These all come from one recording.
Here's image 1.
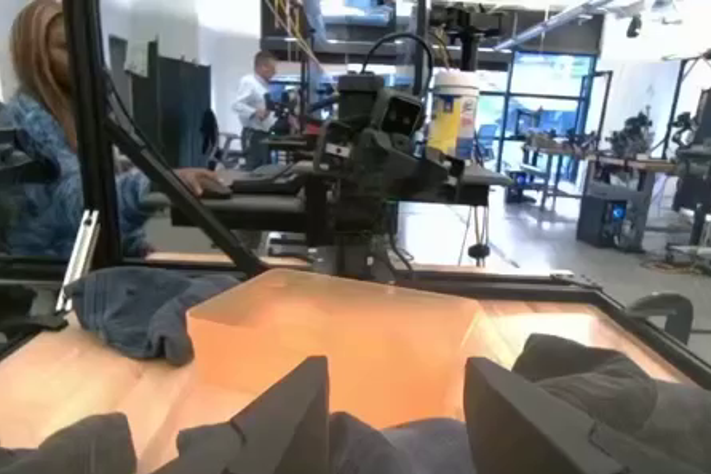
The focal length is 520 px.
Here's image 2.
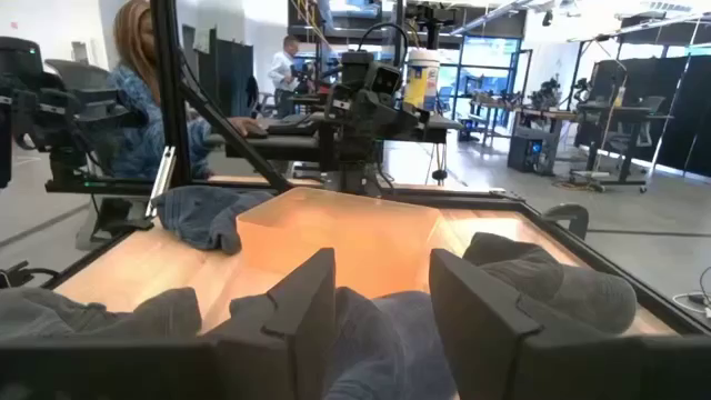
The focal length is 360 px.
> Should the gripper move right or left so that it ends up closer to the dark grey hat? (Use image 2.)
right
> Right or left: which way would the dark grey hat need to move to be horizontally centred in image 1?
left
